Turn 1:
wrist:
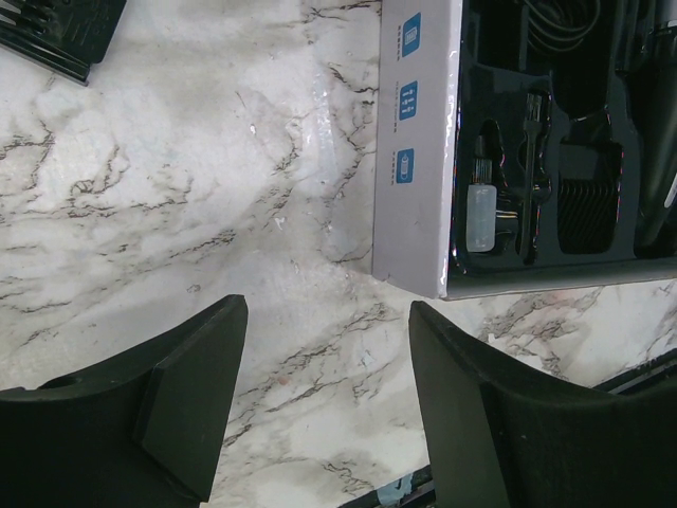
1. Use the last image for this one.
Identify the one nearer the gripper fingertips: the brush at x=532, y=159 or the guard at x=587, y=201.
brush
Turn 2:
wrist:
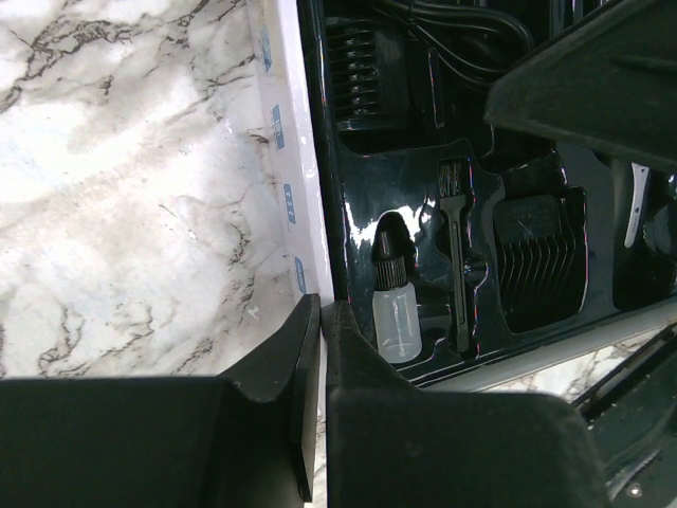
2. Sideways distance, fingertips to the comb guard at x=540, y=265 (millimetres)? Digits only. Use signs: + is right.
97
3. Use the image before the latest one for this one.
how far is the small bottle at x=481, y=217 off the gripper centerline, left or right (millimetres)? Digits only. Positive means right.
72
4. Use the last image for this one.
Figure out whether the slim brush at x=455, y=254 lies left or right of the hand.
right
